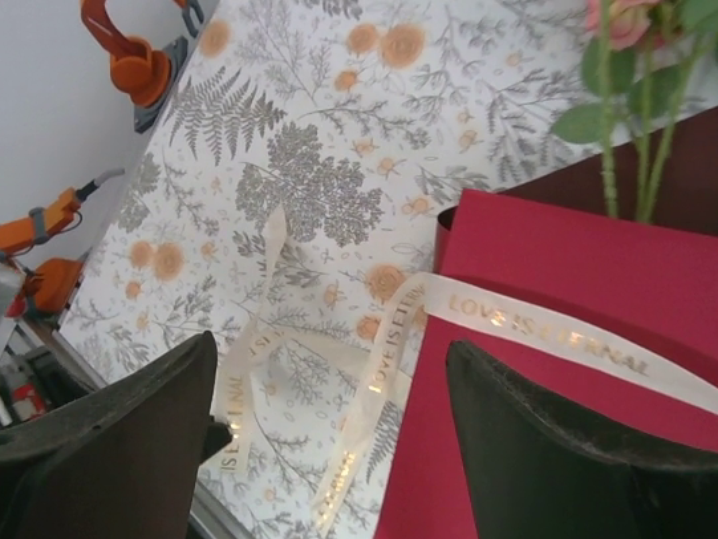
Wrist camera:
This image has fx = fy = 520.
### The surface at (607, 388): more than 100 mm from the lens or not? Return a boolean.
true

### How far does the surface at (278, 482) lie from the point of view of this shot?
438 mm

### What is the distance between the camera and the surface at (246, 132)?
509 mm

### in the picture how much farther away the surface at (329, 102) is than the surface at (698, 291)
188 mm

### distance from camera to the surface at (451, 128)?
420 mm

